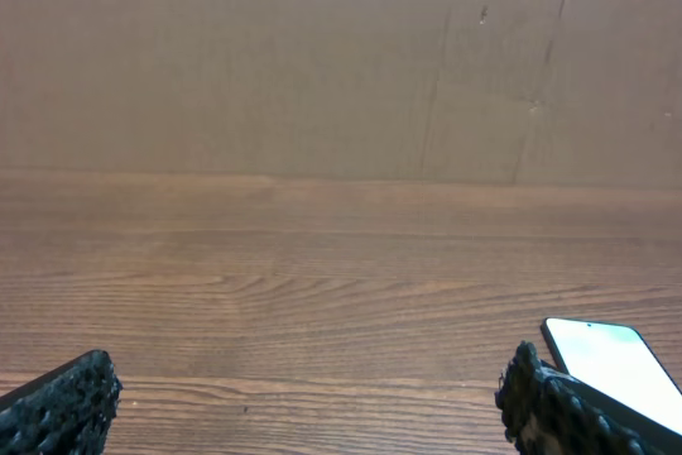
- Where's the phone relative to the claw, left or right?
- right
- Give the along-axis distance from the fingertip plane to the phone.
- 17.4 centimetres
